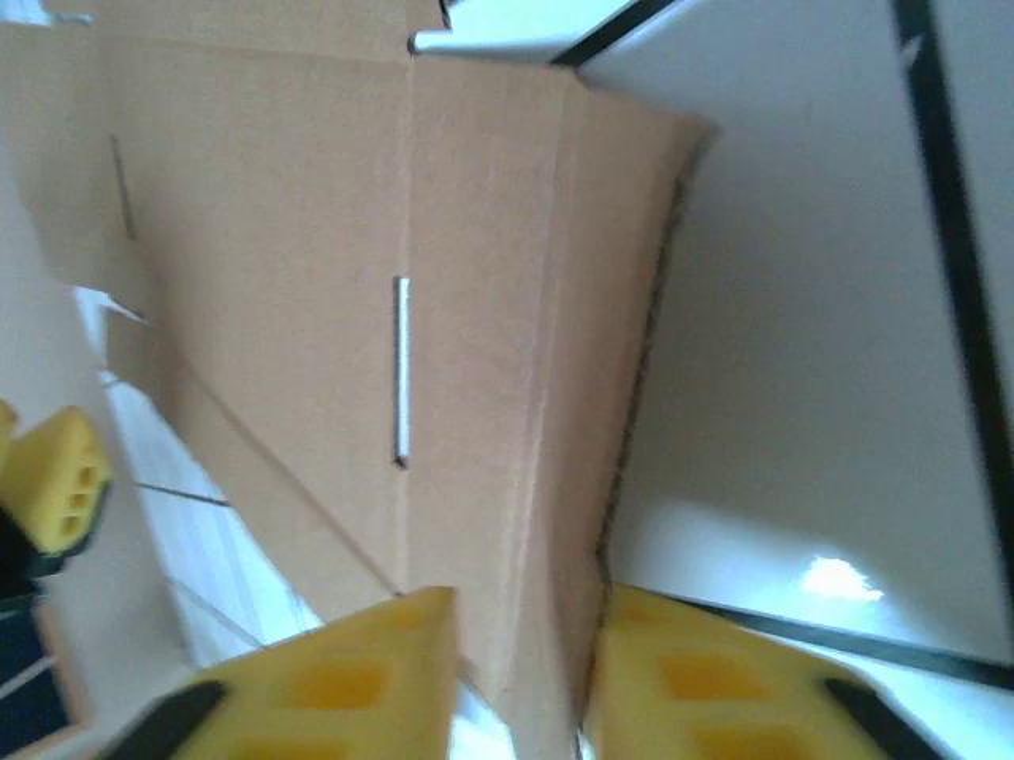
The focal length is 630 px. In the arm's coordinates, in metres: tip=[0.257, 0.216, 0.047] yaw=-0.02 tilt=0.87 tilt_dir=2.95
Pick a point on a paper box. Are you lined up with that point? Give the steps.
Paper box: at (287, 238)
Where the gripper would land if lowered vertically: (659, 533)
Gap right in the image ≈ -0.134 m
Gap up in the image ≈ 0.046 m
Image right, in the arm's axes = (cos(yaw), sin(yaw)) = (cos(-0.02), sin(-0.02)) = (1.000, -0.020)
Image up, in the arm's axes = (-sin(yaw), cos(yaw)) = (0.020, 1.000)
Move = gap right · image right + gap up · image up = -0.134 · (1.000, -0.020) + 0.046 · (0.020, 1.000) = (-0.133, 0.049) m
Target = tip + move = (0.257, 0.216) + (-0.133, 0.049) = (0.124, 0.265) m
Distance to move = √((-0.133)² + 0.049²) = 0.142 m
Lined up (within 0.02 m)? 0.142 ≥ 0.02, so no
